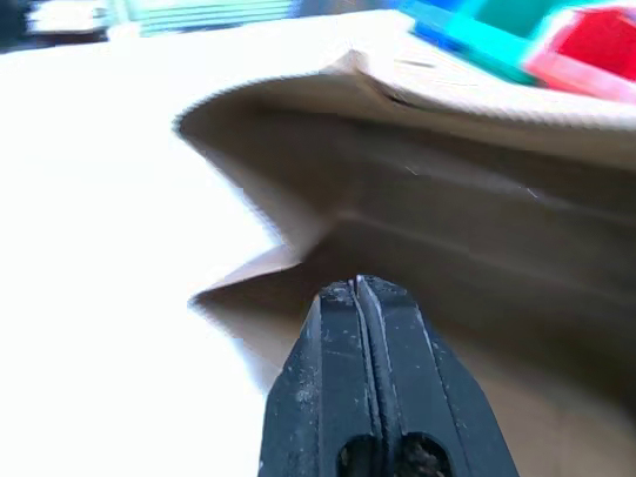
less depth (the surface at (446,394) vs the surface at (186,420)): The surface at (446,394).
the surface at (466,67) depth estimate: 48 cm.
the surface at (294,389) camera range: 7 cm.
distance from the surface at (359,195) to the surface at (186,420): 12 cm.
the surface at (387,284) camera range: 9 cm.
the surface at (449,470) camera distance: 6 cm.
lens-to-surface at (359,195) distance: 22 cm.
